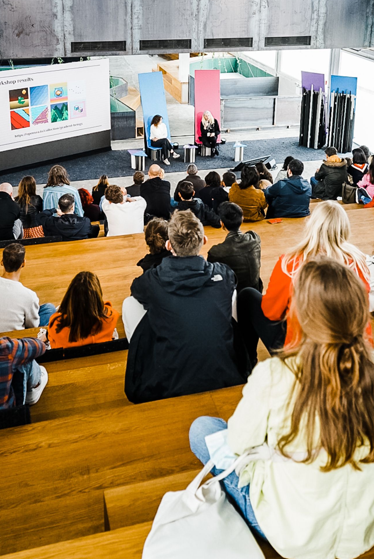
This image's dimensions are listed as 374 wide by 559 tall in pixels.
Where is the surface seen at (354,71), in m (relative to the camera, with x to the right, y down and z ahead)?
(4.07, -5.05, 15.57)

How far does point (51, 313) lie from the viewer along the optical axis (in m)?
5.01

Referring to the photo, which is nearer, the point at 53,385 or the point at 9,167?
the point at 53,385

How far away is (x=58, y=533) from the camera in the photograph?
2.61 metres

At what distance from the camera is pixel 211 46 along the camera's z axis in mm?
11083

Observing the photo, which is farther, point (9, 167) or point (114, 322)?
point (9, 167)

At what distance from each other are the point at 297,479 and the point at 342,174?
7783 millimetres

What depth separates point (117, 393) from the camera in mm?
3788

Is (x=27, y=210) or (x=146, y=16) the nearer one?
(x=27, y=210)

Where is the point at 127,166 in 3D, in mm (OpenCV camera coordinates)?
(-1232, -2322, 13217)

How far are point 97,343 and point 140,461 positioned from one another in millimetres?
1313

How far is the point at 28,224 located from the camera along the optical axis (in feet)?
25.6

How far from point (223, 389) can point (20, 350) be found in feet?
3.50

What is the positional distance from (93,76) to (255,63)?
8345 millimetres

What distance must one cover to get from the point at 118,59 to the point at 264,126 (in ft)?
36.5

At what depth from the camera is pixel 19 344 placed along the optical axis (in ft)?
10.4

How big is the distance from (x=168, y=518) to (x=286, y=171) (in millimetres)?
11332

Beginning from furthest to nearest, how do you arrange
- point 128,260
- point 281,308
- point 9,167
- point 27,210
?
point 9,167 > point 27,210 > point 128,260 > point 281,308

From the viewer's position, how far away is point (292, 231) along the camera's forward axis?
7.28 metres

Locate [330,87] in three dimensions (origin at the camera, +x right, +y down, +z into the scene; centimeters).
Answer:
(311, -416, 1387)

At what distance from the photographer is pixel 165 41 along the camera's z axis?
35.7 ft

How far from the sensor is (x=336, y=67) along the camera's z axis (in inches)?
633

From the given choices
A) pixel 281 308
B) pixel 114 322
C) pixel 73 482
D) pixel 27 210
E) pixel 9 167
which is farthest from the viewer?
pixel 9 167
